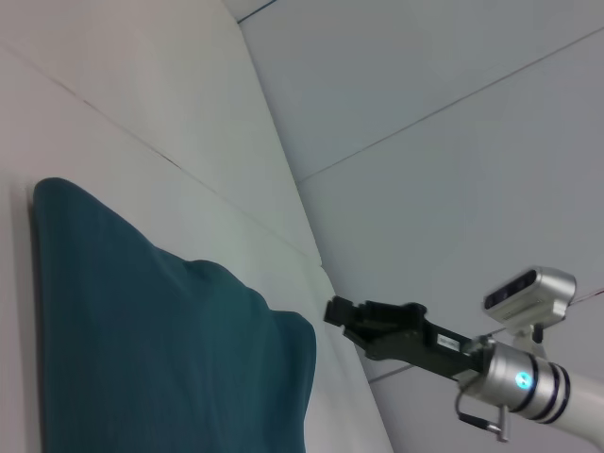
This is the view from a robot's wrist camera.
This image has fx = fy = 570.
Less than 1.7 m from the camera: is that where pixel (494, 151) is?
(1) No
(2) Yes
2
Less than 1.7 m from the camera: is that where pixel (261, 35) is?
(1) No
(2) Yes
2
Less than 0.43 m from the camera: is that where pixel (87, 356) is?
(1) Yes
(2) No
1
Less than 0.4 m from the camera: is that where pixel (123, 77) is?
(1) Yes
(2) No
2
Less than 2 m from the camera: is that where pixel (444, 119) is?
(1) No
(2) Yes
2
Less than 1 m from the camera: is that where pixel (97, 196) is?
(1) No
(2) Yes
2
